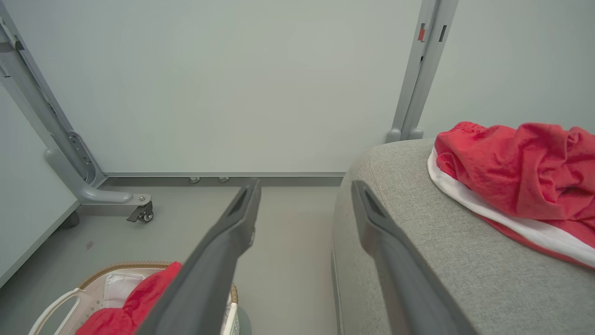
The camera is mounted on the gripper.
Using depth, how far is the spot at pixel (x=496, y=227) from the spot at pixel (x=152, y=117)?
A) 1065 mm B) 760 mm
B) 760 mm

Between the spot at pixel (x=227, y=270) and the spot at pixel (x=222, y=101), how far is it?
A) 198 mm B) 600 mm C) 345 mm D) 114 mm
B) 600 mm

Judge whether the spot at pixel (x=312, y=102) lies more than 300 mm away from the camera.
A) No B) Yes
B) Yes

